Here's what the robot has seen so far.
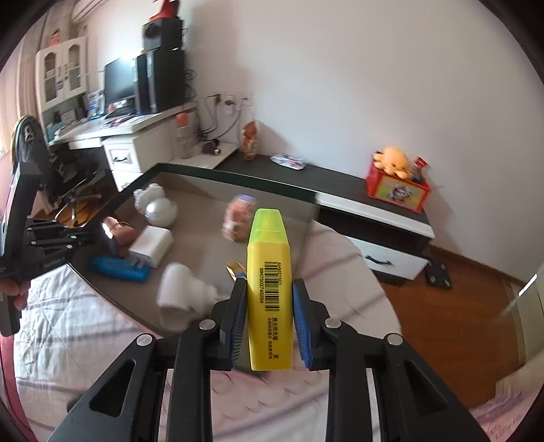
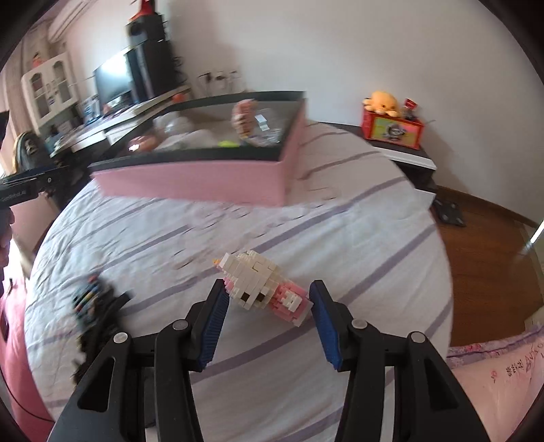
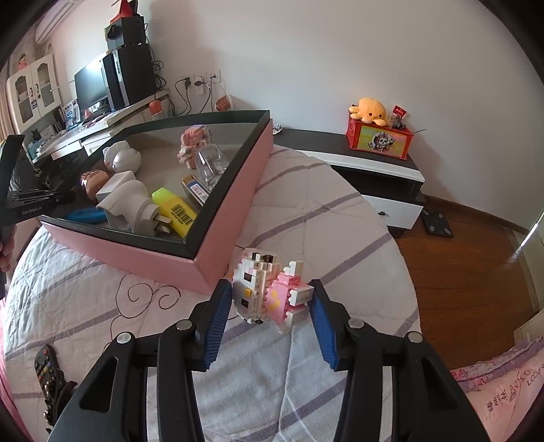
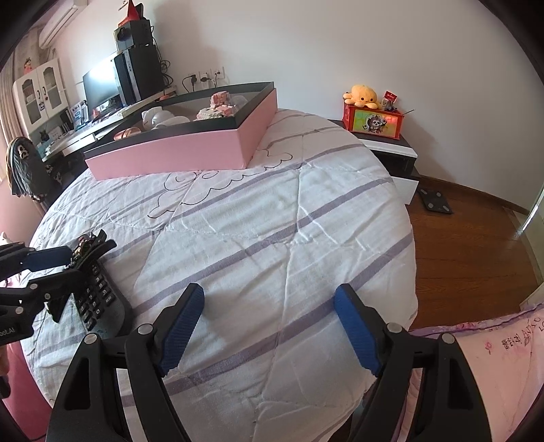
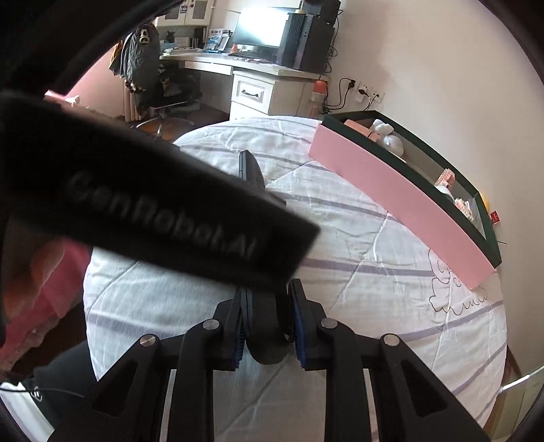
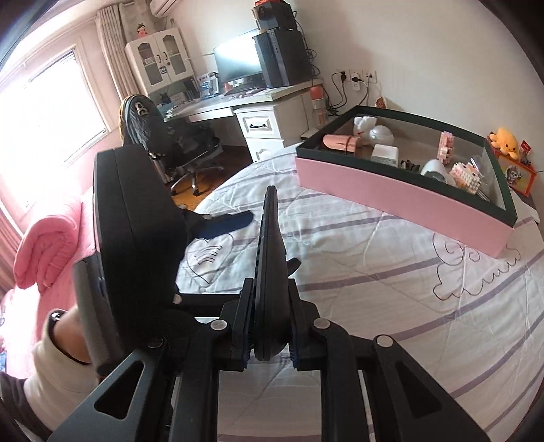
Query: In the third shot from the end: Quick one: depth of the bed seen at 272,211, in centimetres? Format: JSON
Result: {"answer_cm": 16.4}
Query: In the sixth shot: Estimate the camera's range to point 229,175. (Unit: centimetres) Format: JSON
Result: {"answer_cm": 190.5}
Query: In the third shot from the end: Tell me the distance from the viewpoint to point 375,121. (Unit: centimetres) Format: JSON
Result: {"answer_cm": 91.2}
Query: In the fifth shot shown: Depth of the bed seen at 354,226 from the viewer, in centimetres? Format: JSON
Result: {"answer_cm": 17.9}
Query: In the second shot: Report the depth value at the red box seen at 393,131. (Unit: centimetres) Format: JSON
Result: {"answer_cm": 86.5}
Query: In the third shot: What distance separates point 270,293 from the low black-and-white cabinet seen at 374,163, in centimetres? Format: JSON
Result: {"answer_cm": 97.0}
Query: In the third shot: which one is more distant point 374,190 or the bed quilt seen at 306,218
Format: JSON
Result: {"answer": "point 374,190"}
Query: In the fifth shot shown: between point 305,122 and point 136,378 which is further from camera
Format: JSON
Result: {"answer": "point 305,122"}
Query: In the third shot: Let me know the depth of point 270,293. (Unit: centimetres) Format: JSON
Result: {"answer_cm": 10.9}
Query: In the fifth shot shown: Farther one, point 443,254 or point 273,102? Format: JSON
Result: {"answer": "point 273,102"}
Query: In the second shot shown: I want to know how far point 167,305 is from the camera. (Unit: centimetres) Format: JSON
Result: {"answer_cm": 13.4}
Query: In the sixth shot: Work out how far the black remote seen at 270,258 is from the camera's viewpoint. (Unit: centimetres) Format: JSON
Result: {"answer_cm": 10.7}
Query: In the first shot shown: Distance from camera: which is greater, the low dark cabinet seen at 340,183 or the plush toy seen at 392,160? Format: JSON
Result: {"answer": "low dark cabinet"}
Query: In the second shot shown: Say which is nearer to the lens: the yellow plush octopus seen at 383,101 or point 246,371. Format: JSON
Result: {"answer": "point 246,371"}
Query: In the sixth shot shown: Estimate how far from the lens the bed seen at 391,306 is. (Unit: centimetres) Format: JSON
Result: {"answer_cm": 14.3}
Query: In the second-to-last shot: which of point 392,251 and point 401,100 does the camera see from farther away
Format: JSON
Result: {"answer": "point 401,100"}
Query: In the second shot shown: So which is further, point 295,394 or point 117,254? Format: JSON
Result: {"answer": "point 117,254"}
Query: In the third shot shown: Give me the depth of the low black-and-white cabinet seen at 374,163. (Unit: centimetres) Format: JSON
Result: {"answer_cm": 85.8}
